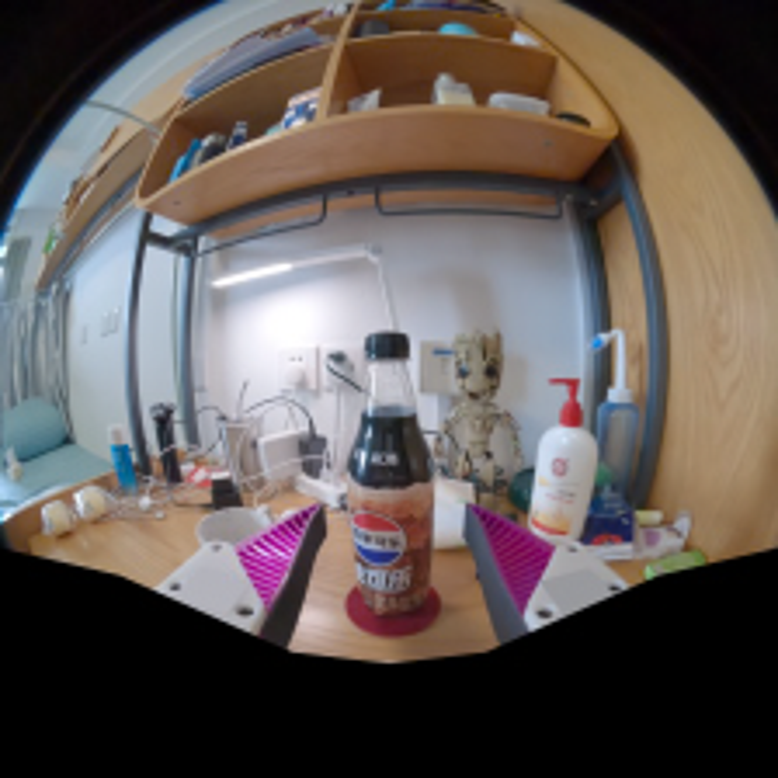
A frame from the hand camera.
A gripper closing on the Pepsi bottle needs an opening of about 5.3 cm.
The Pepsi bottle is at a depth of 18.0 cm.
